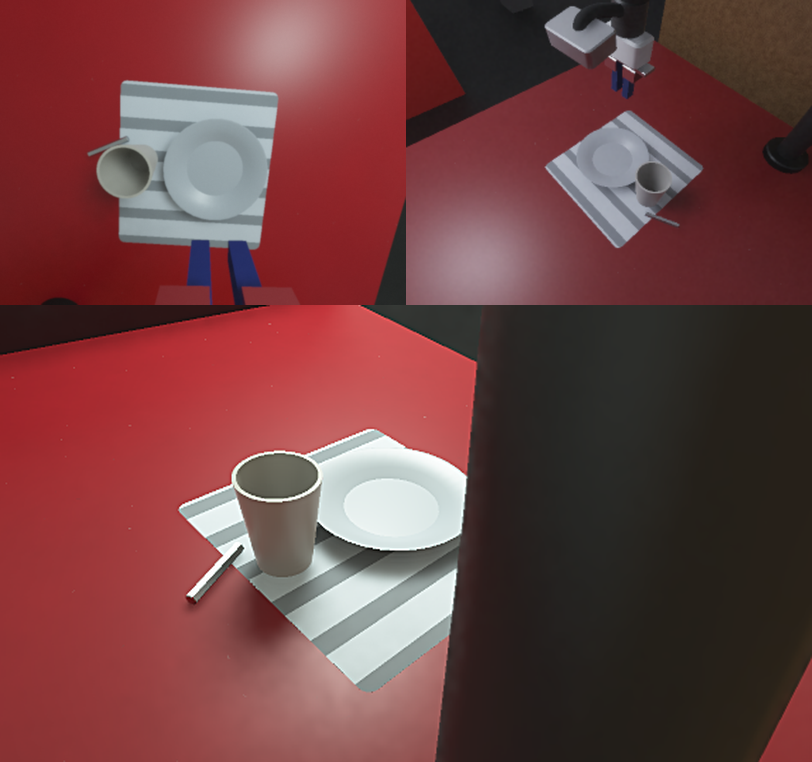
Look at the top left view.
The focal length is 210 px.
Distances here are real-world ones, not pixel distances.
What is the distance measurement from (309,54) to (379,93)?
12.8 centimetres

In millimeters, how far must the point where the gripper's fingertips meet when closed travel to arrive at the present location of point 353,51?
353

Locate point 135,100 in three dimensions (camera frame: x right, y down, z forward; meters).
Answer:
(-0.104, -0.080, 0.317)

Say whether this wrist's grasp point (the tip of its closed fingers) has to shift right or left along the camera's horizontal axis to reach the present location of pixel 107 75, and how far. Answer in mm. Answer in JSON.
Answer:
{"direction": "left", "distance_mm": 152}

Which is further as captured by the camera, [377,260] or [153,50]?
[377,260]

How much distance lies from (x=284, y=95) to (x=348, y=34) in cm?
12.6

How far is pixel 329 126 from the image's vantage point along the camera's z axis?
32.9 cm

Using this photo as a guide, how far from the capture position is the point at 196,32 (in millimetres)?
303

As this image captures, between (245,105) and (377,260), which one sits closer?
(245,105)

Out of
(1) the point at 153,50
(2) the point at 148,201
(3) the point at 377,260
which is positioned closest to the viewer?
(1) the point at 153,50

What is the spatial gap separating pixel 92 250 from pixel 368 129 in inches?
19.68

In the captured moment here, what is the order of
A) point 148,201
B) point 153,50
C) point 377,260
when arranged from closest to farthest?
point 153,50 < point 148,201 < point 377,260

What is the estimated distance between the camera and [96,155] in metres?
0.330

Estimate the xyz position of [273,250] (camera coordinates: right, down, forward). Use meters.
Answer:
(0.123, 0.171, 0.362)

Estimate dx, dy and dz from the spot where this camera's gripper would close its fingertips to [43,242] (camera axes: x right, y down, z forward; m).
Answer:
(-0.281, 0.091, 0.220)

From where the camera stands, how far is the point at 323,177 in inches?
13.48

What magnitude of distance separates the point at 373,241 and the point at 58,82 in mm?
580

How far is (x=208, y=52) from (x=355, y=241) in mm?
402

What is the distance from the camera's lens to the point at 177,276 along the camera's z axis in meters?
0.367

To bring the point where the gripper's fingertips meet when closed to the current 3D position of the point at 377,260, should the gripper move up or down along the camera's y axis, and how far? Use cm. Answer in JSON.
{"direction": "down", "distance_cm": 13.2}

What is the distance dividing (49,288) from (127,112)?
1.126ft

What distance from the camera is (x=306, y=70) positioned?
12.39 inches

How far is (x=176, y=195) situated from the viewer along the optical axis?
0.325m

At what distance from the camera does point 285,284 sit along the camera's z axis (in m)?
0.374

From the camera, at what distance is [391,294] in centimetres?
121.9

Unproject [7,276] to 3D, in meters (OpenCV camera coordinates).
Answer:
(-0.341, 0.216, 0.361)

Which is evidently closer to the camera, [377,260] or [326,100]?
[326,100]
